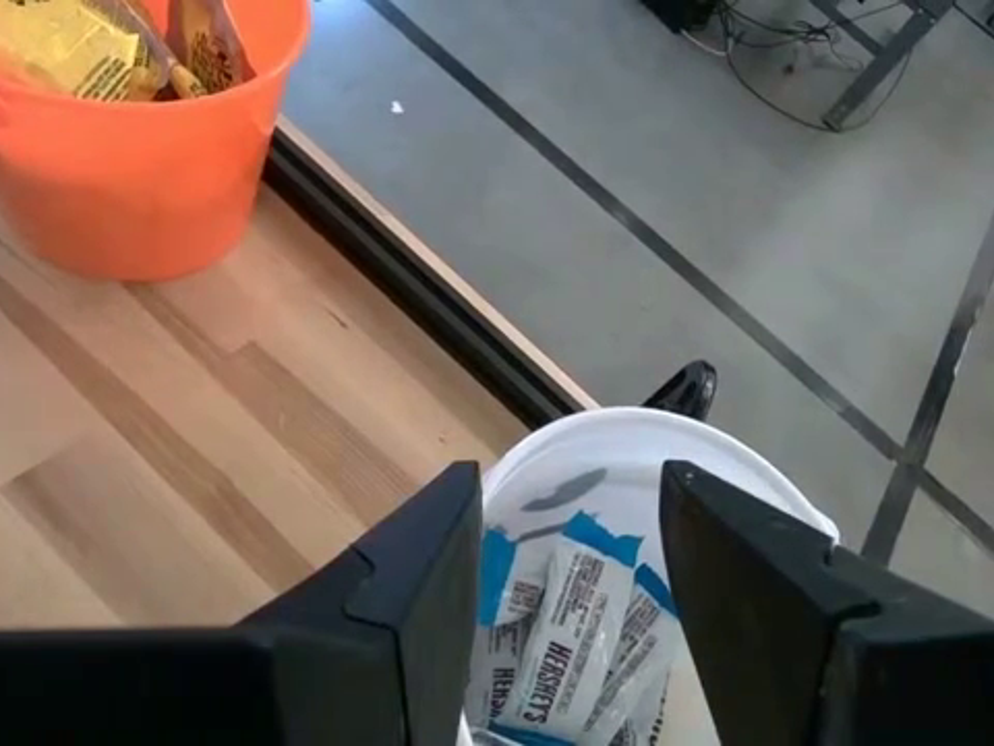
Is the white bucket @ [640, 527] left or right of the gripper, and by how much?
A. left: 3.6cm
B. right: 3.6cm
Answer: B
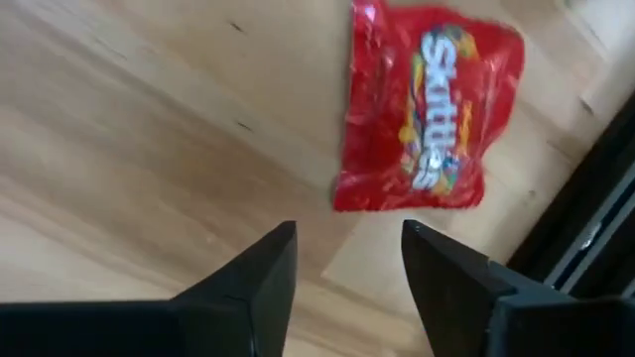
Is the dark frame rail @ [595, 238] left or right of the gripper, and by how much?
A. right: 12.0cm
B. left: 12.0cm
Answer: A
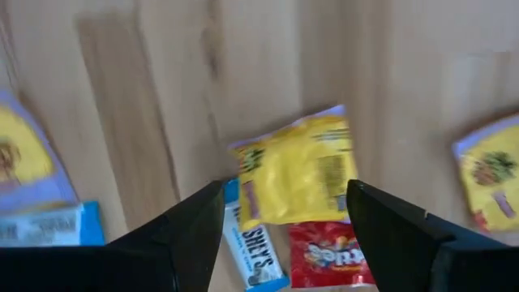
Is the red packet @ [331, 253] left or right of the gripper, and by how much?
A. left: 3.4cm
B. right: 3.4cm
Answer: B
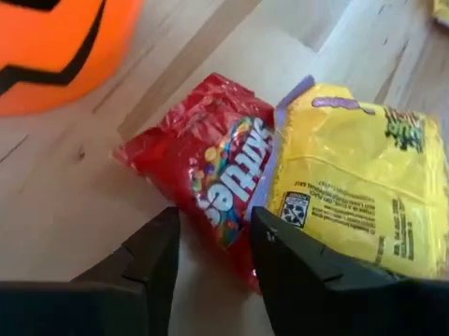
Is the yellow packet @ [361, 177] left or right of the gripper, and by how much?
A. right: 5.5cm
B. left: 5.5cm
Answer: A
